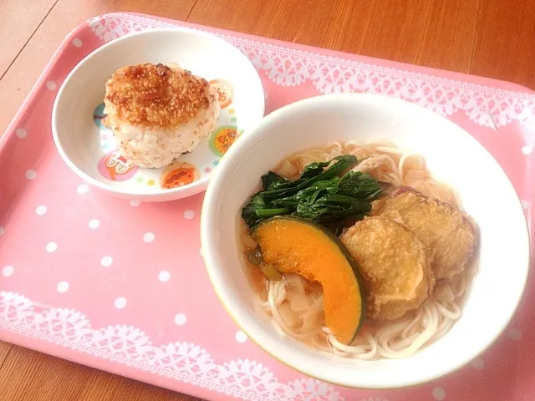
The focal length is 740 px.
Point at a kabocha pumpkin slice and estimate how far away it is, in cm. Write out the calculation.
Pixel: (317, 266)
Opposite edges: (272, 218), (362, 322)
Span in pixels = √((362 - 272)² + (322 - 218)²) = 138 px
Actual span ≈ 6.5 cm
Distance = focal length × actual span / span in pixels = 740 × 6.5 / 138 = 34.9 cm
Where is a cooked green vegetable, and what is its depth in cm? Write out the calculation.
Pixel: (317, 195)
Opposite edges: (243, 207), (379, 187)
Span in pixels = √((379 - 243)² + (207 - 187)²) = 137 px
Actual span ≈ 7.1 cm
Distance = focal length × actual span / span in pixels = 740 × 7.1 / 137 = 38.4 cm
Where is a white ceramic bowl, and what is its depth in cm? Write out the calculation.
Pixel: (441, 162)
Opposite edges: (216, 175), (524, 282)
Span in pixels = √((524 - 216)² + (282 - 175)²) = 326 px
Actual span ≈ 16.1 cm
Distance = focal length × actual span / span in pixels = 740 × 16.1 / 326 = 36.5 cm
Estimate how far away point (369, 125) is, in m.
0.398
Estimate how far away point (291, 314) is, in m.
0.366
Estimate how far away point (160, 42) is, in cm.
48.9
